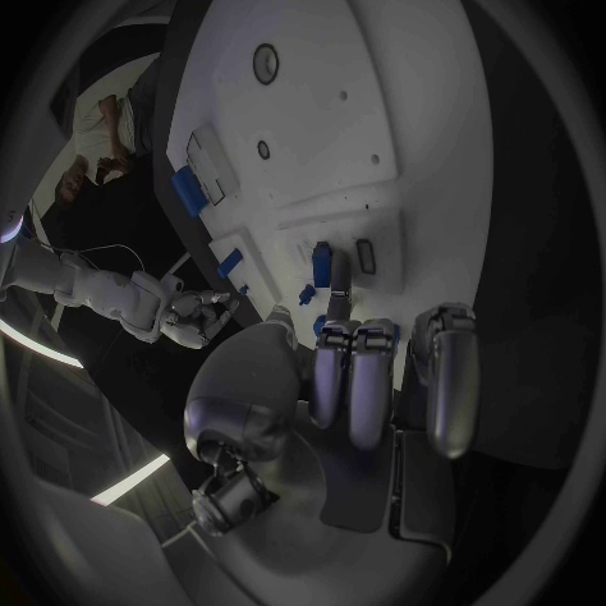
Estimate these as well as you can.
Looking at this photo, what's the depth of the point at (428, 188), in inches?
Estimated at 2.7 inches.
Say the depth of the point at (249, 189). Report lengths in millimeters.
The camera is 161 millimeters from the point at (249, 189).
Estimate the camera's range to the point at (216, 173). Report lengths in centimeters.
Looks like 14.7 centimeters.
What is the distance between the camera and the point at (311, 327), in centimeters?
The camera is 28.2 centimeters from the point at (311, 327).
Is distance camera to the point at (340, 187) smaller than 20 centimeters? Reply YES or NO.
YES.
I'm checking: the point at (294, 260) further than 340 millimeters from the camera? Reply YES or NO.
NO.
